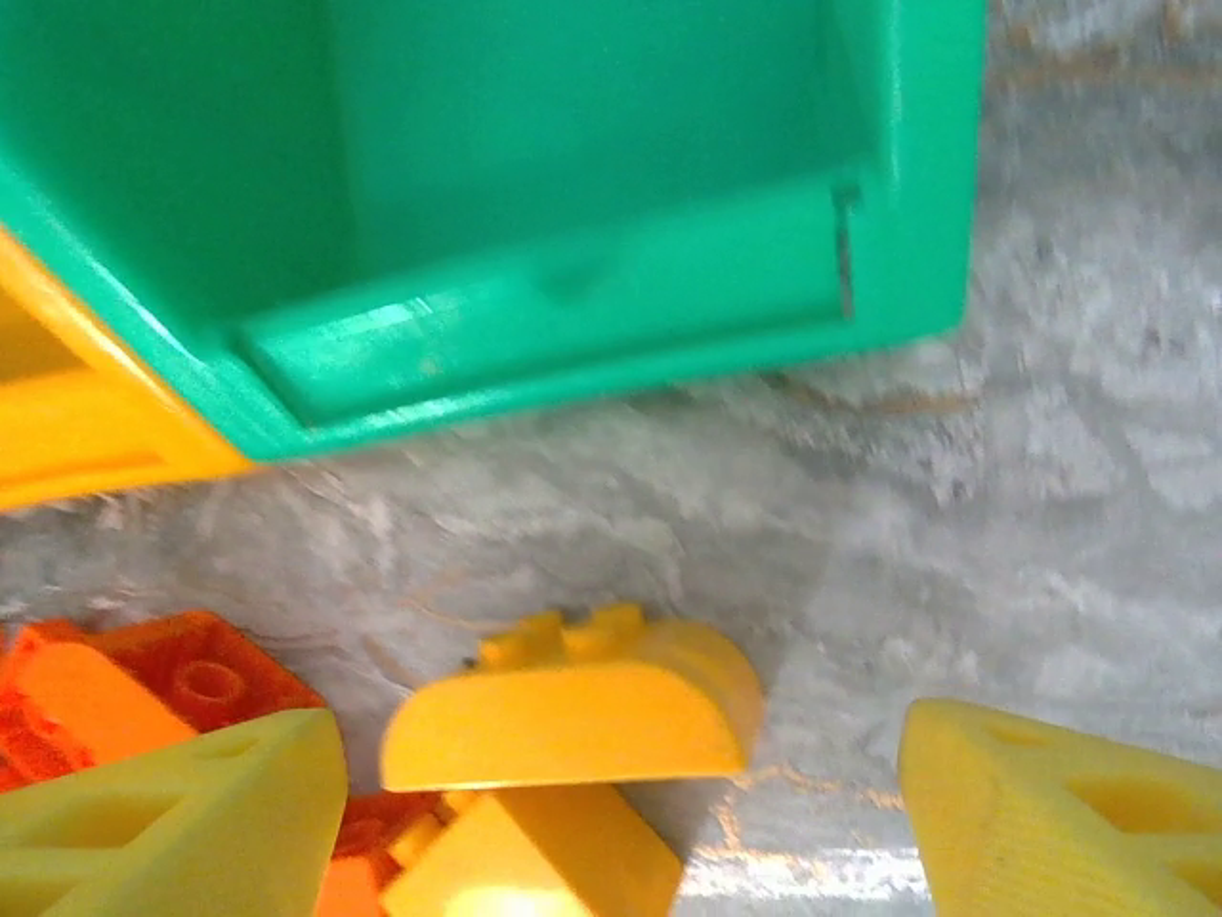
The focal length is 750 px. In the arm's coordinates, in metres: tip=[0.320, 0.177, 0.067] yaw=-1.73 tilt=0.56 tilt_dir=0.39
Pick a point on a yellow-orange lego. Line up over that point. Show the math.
Yellow-orange lego: at (617, 698)
Going straight down, the gripper lands at: (667, 691)
Offset right in the picture ≈ -0.009 m
Offset up in the picture ≈ -0.001 m
Picture right, in the arm's axes = (cos(yaw), sin(yaw)) = (cos(-1.73), sin(-1.73)) = (-0.159, -0.987)
Picture up, in the arm's axes = (-sin(yaw), cos(yaw)) = (0.987, -0.159)
Move = offset right * picture right + offset up * picture up = -0.009 * (-0.159, -0.987) + (-0.001) * (0.987, -0.159) = (0.000, 0.009) m
Goal = tip + move = (0.320, 0.177) + (0.000, 0.009) = (0.320, 0.186) m
Distance to move = sqrt(0.000^2 + 0.009^2) = 0.009 m
Lined up before the move (within 0.02 m)? 0.009 < 0.02, so yes
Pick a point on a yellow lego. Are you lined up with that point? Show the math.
Yellow lego: at (548, 851)
Going straight down, the gripper lands at: (667, 691)
Offset right in the picture ≈ -0.021 m
Offset up in the picture ≈ -0.028 m
Picture right, in the arm's axes = (cos(yaw), sin(yaw)) = (cos(-1.73), sin(-1.73)) = (-0.159, -0.987)
Picture up, in the arm's axes = (-sin(yaw), cos(yaw)) = (0.987, -0.159)
Move = offset right * picture right + offset up * picture up = -0.021 * (-0.159, -0.987) + (-0.028) * (0.987, -0.159) = (-0.024, 0.025) m
Goal = tip + move = (0.320, 0.177) + (-0.024, 0.025) = (0.296, 0.202) m
Distance to move = sqrt((-0.024)^2 + 0.025^2) = 0.035 m
Lined up (within 0.02 m)? 0.035 >= 0.02, so no
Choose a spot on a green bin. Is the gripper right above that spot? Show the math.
Green bin: at (367, 220)
Going straight down, the gripper lands at: (667, 691)
Offset right in the picture ≈ -0.071 m
Offset up in the picture ≈ 0.090 m
Picture right, in the arm's axes = (cos(yaw), sin(yaw)) = (cos(-1.73), sin(-1.73)) = (-0.159, -0.987)
Picture up, in the arm's axes = (-sin(yaw), cos(yaw)) = (0.987, -0.159)
Move = offset right * picture right + offset up * picture up = -0.071 * (-0.159, -0.987) + 0.090 * (0.987, -0.159) = (0.100, 0.056) m
Goal = tip + move = (0.320, 0.177) + (0.100, 0.056) = (0.420, 0.233) m
Distance to move = sqrt(0.100^2 + 0.056^2) = 0.115 m
Lined up (within 0.02 m)? 0.115 >= 0.02, so no
